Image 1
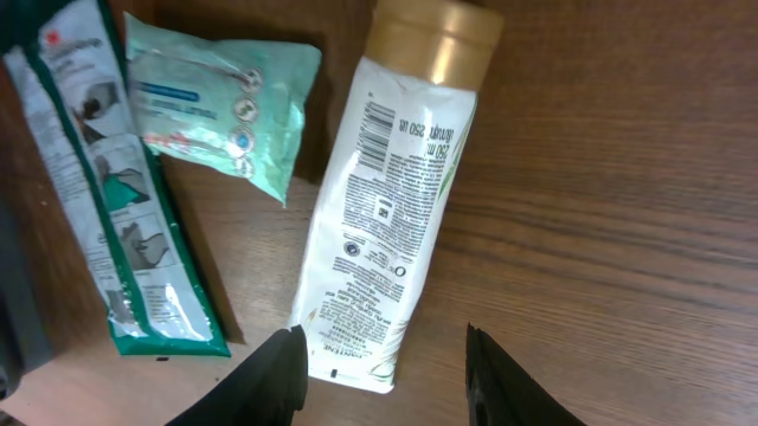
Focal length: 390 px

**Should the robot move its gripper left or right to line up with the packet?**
Left.

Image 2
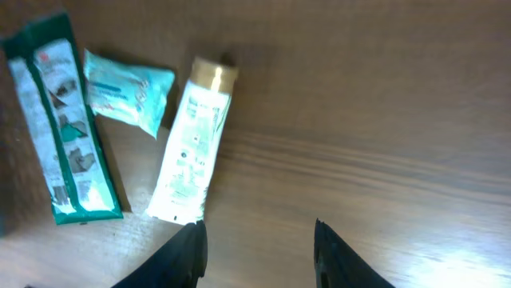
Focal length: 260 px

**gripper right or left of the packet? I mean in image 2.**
Right.

